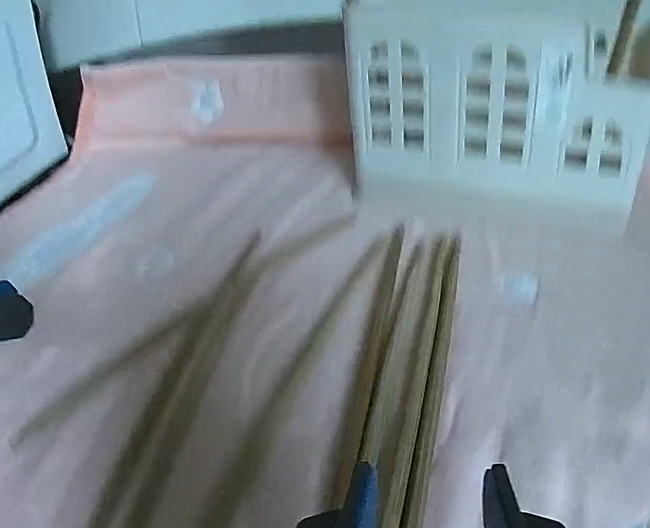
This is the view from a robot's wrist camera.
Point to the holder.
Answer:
<499, 121>
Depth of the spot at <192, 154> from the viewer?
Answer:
roughly 48.5 centimeters
